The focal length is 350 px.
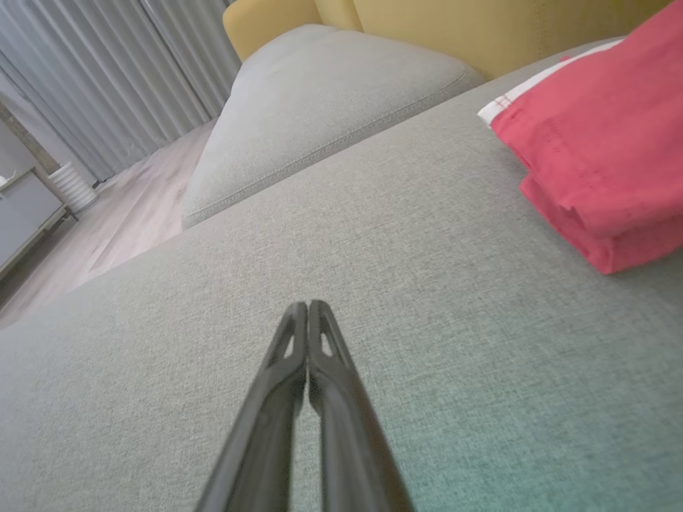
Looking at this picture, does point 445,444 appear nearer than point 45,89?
Yes

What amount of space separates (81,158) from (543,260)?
172.55 inches

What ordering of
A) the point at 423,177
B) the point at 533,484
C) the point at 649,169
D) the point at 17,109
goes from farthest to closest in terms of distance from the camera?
the point at 17,109 > the point at 423,177 > the point at 649,169 > the point at 533,484

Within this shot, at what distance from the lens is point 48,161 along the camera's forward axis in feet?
8.99

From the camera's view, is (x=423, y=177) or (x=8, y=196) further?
(x=8, y=196)

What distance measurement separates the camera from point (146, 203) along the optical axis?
210.0cm

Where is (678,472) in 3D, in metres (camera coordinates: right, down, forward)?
(0.100, 0.064, 0.103)

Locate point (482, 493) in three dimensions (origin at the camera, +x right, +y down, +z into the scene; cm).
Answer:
(4.7, 7.9, 11.5)

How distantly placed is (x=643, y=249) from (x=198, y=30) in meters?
3.79

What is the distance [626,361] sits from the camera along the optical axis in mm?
130

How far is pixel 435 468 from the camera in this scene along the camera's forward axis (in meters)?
0.12

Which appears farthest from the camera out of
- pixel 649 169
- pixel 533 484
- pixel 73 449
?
pixel 73 449

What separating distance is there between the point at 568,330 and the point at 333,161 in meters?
0.29

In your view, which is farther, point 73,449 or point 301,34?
point 301,34

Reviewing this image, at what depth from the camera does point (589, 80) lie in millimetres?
183

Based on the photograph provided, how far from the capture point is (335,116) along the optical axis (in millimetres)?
572

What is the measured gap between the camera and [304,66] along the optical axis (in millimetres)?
954

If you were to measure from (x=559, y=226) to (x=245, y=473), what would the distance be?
0.17 metres

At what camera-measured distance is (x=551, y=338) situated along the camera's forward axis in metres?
0.14

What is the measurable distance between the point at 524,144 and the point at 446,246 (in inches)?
2.37

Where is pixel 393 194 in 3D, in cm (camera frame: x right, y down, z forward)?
(3.7, -4.4, 26.1)

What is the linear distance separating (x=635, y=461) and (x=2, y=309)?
2.63m

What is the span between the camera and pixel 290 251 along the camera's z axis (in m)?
0.25
